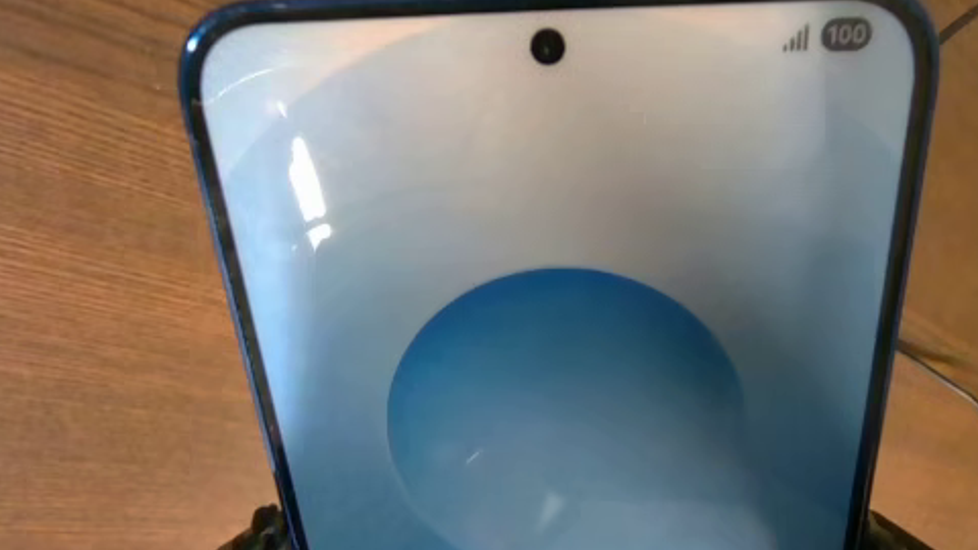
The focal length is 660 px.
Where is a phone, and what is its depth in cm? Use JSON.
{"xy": [561, 188], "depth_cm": 6.9}
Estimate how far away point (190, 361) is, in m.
0.238
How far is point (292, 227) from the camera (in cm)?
7.1
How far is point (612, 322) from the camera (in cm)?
7.5
